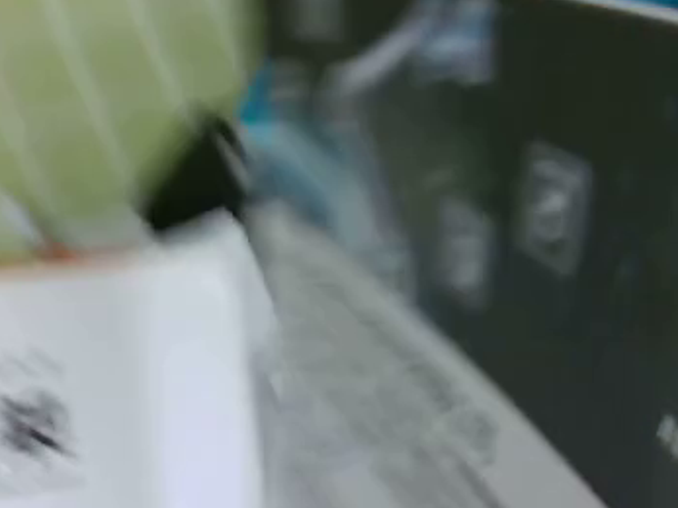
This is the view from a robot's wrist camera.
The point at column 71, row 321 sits three hundred eighty-seven millimetres from the camera.
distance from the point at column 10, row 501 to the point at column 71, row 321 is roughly sixty-four millimetres
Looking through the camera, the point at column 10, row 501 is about three hundred fifty-six millimetres away.
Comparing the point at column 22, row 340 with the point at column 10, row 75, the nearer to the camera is the point at column 22, row 340.
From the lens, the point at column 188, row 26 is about five hundred ninety-one millimetres away.
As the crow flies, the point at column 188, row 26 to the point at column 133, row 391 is two hundred sixty-one millimetres.
